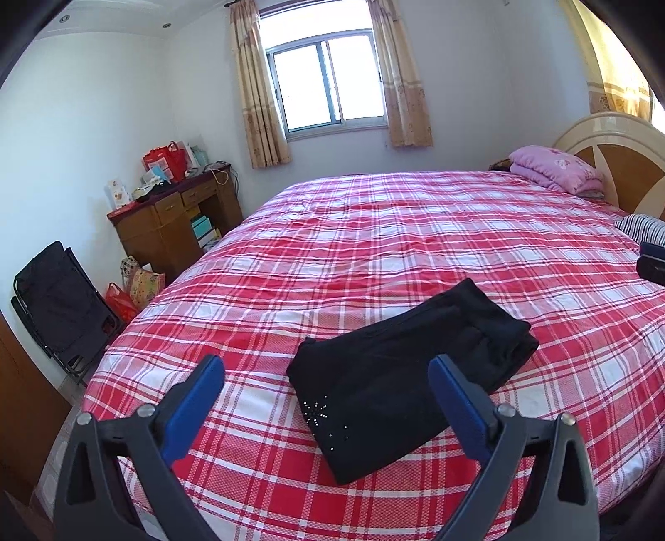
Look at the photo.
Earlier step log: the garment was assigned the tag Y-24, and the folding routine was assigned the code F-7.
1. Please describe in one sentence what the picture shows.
The picture shows a bedroom in which a folded black garment lies on a large bed with a red and white plaid cover, with a desk and a window behind it and two gripper jaws in the foreground.
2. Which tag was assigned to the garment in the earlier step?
Tag Y-24
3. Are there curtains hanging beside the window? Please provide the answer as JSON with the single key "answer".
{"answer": "yes"}
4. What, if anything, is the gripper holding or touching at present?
The gripper does not appear to be holding anything.
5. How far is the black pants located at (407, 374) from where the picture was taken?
roughly 25.9 cm
